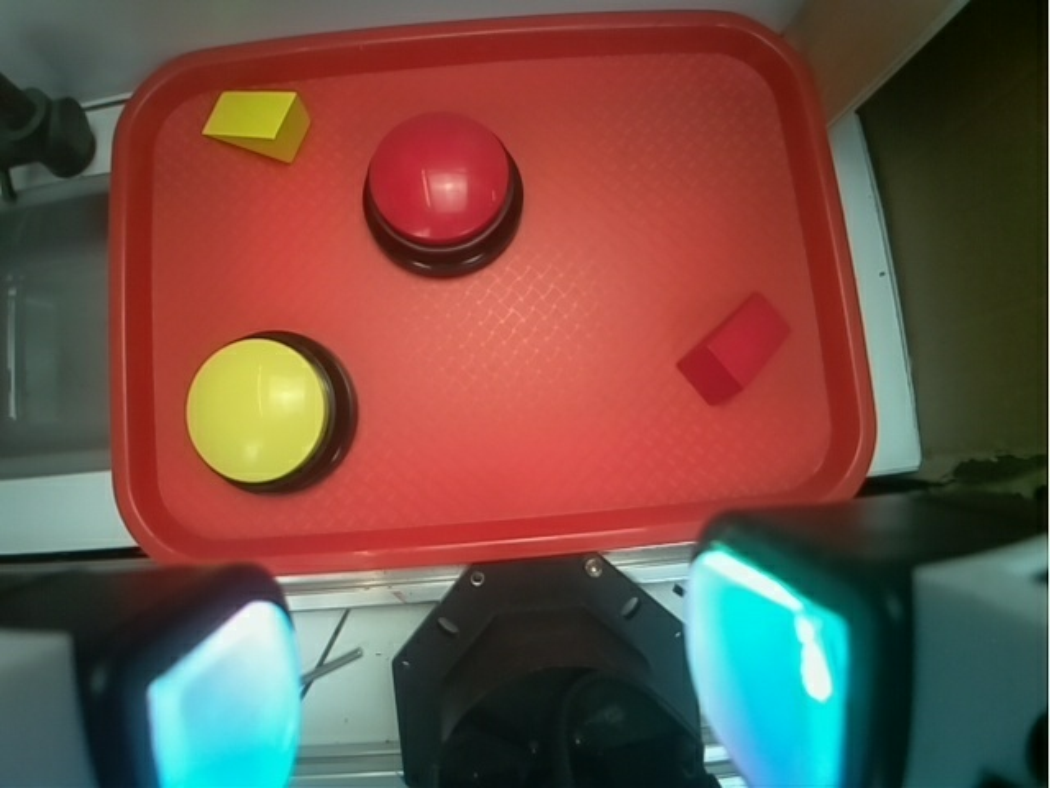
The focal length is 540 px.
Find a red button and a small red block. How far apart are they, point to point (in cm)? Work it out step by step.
Red button: pixel (440, 181), depth ≈ 29.8 cm
Small red block: pixel (735, 348), depth ≈ 31.2 cm
Gap in the image plane ≈ 19.3 cm
Depth gap = 31.2 - 29.8 = 1.4 cm
Distance = √(gap in the image plane² + depth gap²) = √(19.3² + 1.4²) = 19.4 cm
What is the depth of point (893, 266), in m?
0.360
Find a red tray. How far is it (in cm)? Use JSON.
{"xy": [494, 524], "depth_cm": 31.6}
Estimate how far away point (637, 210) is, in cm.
33.8
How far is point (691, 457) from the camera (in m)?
0.324
